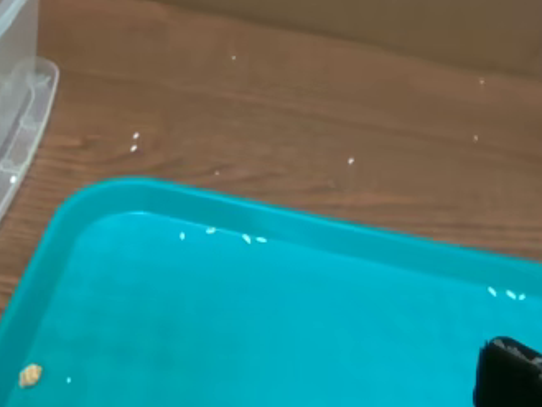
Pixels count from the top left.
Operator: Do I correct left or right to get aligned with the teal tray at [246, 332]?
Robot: right
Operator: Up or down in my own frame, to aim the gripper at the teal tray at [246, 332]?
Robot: down
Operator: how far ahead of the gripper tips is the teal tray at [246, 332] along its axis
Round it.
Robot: about 0.14 m
